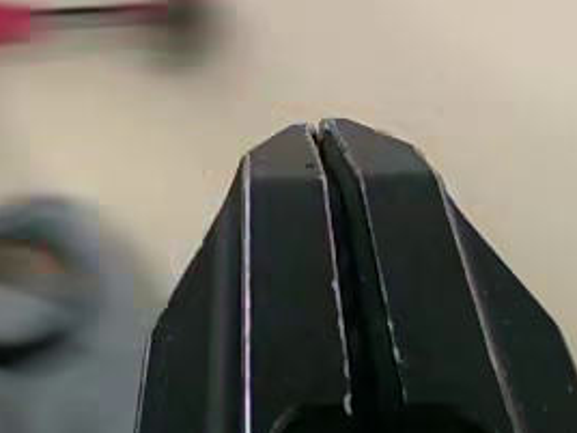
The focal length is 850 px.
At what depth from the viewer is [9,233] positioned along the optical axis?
9.51 inches

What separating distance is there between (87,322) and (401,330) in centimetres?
17.1

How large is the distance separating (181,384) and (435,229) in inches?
0.97

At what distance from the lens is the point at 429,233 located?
0.072 metres

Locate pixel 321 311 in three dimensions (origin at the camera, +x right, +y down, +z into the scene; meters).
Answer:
(0.002, 0.007, 0.066)

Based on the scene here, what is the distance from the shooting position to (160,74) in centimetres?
32.3

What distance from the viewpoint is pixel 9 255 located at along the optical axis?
0.773ft

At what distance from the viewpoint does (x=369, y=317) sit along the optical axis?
6.7 cm

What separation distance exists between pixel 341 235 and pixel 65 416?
147 mm

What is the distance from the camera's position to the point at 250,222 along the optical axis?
0.238ft

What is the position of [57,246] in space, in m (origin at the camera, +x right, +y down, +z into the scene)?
(-0.066, 0.008, 0.239)

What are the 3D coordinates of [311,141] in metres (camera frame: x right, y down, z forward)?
(0.002, -0.008, 0.087)

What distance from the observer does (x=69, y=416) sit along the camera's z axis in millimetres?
203

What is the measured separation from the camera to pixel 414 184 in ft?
0.250

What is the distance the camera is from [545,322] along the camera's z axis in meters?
0.069
